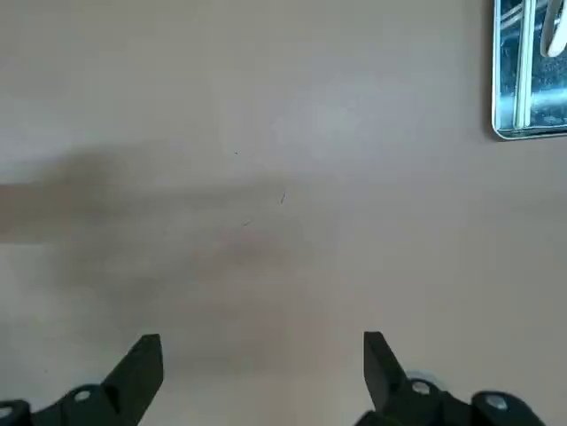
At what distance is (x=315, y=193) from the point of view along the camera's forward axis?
52.3 cm

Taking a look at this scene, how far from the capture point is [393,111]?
0.496 m

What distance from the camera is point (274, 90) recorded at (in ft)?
1.637

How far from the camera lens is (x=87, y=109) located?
517 mm

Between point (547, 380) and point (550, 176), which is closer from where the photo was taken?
point (550, 176)

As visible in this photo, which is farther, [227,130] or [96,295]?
[96,295]

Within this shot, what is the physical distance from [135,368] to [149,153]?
1.516ft

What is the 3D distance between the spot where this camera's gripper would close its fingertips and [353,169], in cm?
39.4

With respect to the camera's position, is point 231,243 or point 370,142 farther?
point 231,243

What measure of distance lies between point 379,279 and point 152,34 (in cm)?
50.1

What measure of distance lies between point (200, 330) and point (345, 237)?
28.7cm

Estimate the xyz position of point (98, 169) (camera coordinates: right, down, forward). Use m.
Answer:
(-0.291, -0.070, 0.533)

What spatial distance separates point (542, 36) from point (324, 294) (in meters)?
0.478

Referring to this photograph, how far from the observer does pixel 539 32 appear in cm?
46.8

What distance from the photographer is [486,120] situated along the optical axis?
1.614 feet

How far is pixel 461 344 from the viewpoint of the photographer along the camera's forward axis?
21.85 inches

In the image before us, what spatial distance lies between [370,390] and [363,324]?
453 millimetres

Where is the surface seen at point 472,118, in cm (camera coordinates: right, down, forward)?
(27.2, -13.9, 49.2)

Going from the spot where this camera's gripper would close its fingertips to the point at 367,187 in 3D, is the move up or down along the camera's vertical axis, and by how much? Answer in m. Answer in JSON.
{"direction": "up", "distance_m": 0.095}

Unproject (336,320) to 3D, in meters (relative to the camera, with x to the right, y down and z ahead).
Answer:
(0.084, 0.173, 0.557)

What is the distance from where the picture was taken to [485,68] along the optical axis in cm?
48.0

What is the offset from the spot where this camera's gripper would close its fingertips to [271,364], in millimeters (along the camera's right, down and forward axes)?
(-14, 198, 421)

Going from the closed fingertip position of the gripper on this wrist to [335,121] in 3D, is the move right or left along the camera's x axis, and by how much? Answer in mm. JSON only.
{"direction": "right", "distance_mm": 83}

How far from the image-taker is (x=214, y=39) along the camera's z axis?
49.0cm

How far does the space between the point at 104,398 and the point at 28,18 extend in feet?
2.020
